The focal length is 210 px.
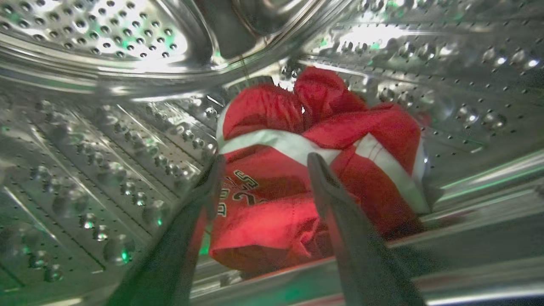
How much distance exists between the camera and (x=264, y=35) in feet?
0.99

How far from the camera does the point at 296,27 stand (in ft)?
0.96

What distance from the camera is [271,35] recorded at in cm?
30.4

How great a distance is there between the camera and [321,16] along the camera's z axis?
27.9 cm

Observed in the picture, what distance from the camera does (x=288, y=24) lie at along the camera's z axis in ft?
0.96

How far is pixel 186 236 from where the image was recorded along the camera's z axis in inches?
2.66

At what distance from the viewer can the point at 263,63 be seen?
0.31 m

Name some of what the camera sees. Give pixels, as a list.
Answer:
- drum (106, 140)
- crumpled red garment (365, 128)
